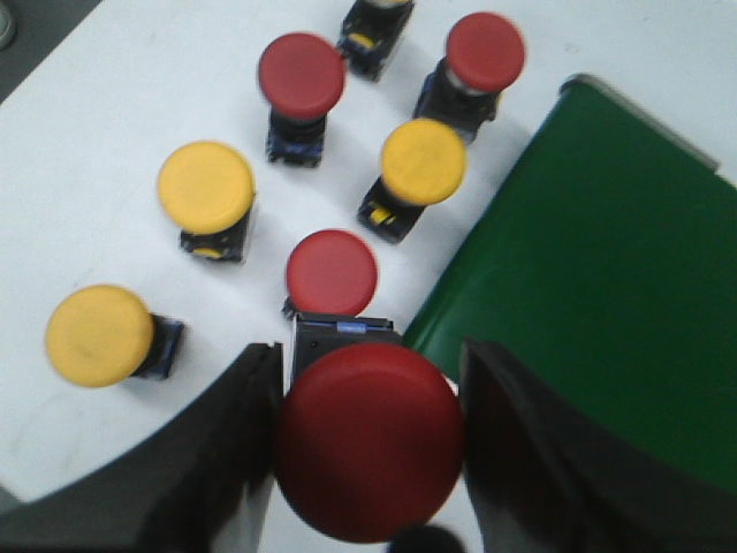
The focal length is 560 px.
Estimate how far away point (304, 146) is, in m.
0.290
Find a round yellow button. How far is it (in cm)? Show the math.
Location: (100, 327)
Endpoints: (64, 300), (134, 371)
Size in the image = √((134 − 64)² + (371 − 300)²) = 100 px
Real size ≈ 3.7 cm
Distance = focal length × real size / size in the image = 560 × 3.7 / 100 = 20.7 cm
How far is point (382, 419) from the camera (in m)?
0.107
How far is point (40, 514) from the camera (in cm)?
6.1
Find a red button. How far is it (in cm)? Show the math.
Location: (366, 463)
Endpoints: (276, 442), (463, 442)
Size in the image = 463 − 276 = 187 px
Real size ≈ 3.6 cm
Distance = focal length × real size / size in the image = 560 × 3.6 / 187 = 10.8 cm
